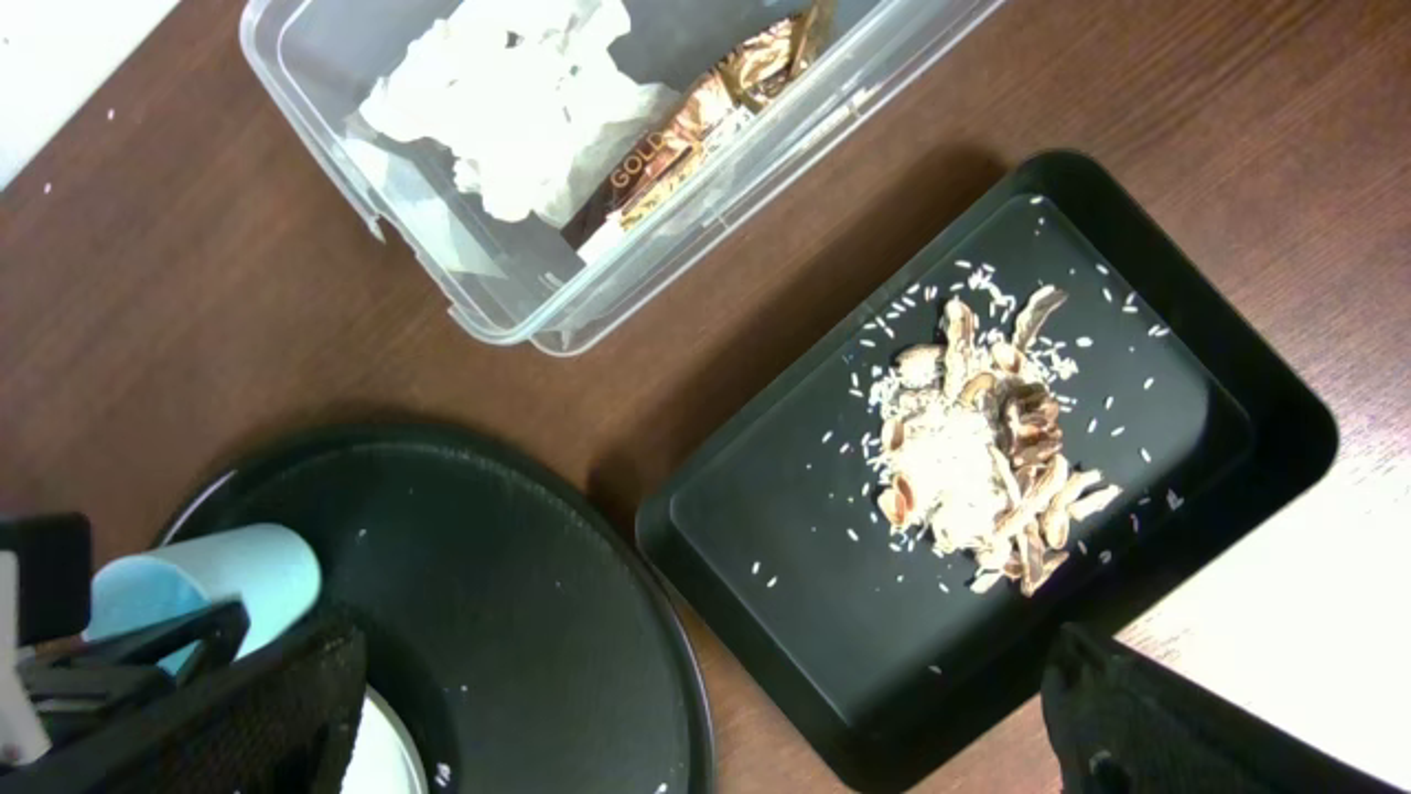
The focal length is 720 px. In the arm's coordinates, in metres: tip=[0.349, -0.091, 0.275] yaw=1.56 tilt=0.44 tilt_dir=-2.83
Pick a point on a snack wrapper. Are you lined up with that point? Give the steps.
Snack wrapper: pixel (695, 120)
Spot straight below the gripper: (780, 454)
Offset right in the image ≈ -0.040 m
Offset up in the image ≈ 0.161 m
Image right, in the arm's axes = (cos(yaw), sin(yaw)) = (cos(1.56), sin(1.56)) = (0.011, 1.000)
Image up, in the arm's axes = (-sin(yaw), cos(yaw)) = (-1.000, 0.011)
Move = offset right · image right + offset up · image up = -0.040 · (0.011, 1.000) + 0.161 · (-1.000, 0.011) = (-0.161, -0.038) m
Target = tip + move = (0.349, -0.091) + (-0.161, -0.038) = (0.188, -0.129) m
Distance to move = √((-0.161)² + (-0.038)²) = 0.165 m
Lined up (within 0.02 m)? 0.165 ≥ 0.02, so no
